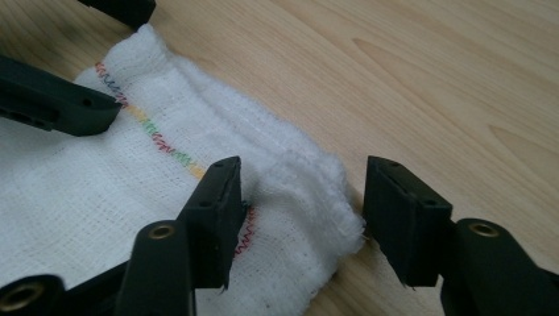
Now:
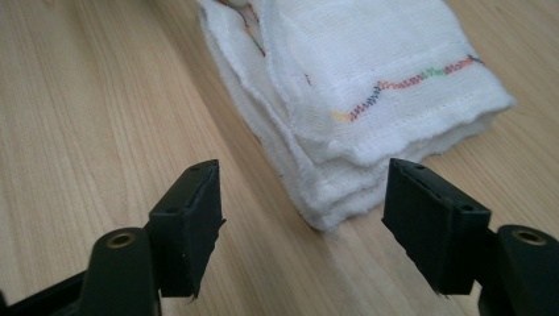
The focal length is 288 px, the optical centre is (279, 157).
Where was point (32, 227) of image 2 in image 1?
out of view
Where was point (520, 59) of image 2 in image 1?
[400, 122]
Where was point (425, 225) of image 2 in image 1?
on the gripper
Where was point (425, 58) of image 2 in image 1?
hidden
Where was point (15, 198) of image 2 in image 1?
out of view
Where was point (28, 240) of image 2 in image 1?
out of view
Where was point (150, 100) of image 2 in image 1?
out of view
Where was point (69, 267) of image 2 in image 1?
out of view
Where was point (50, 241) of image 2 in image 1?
out of view
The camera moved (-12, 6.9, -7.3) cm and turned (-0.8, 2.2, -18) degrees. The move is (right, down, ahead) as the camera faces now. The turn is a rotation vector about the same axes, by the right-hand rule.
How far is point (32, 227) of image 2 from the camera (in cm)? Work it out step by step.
Same point in image 1: out of view, so can't triangulate
Depth ≈ 11.8 cm
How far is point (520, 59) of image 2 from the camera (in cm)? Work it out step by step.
Same point in image 1: (400, 122)
Lens distortion: small
Corrected for the turn = (400, 122) rotated by (0.8, -2.2, 18) degrees = (393, 155)
Shift in x = 393 − 520 = -127 px
Pixels from centre = 393 − 279 = 114 px
Depth = (focal length × move right − pixels from centre × move ahead) / shift = (288 × (-12) − 114 × (-7.3)) / (-127) = (-3456 − (-832.2)) / (-127) = -2623.8 / (-127) = 20.7 cm
